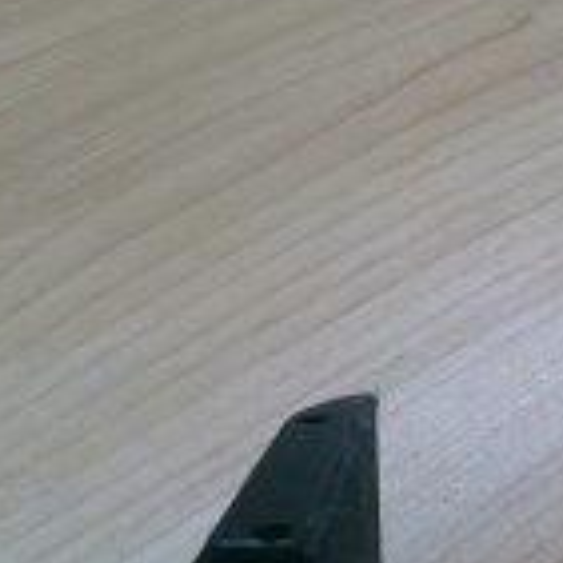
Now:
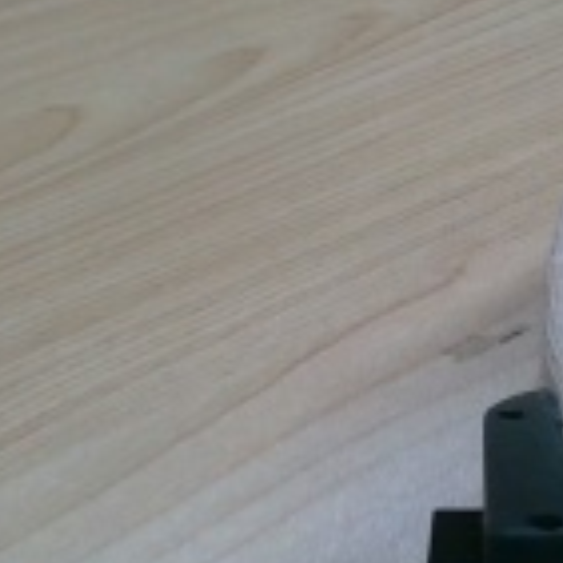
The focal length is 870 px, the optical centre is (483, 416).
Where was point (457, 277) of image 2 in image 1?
[525, 23]
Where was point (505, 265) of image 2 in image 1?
out of view
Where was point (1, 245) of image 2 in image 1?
[147, 4]
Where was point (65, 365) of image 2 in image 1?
[219, 84]
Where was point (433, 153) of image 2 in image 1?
out of view
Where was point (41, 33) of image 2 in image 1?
out of view
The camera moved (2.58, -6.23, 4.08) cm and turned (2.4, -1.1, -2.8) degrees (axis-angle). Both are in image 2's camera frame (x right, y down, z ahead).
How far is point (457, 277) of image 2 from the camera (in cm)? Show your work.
Match in image 1: (525, 23)
Lens distortion: small
With the camera's turn undone = (525, 23) rotated by (-2.4, 1.1, 2.8) degrees = (559, 68)
Parallax in y = 68 - 277 = -209 px
Pixels from centre = 68 - 416 = -348 px
Depth = (focal length · move down - pixels from centre · move ahead) / parallax = (870 · (-6.23) - (-348) · 4.08) / (-209) = (-5420.1 - (-1419.84)) / (-209) = -4000.26 / (-209) = 19.1 cm
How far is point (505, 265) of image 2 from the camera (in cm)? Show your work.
Match in image 1: out of view, so can't triangulate
Depth ≈ 19.3 cm
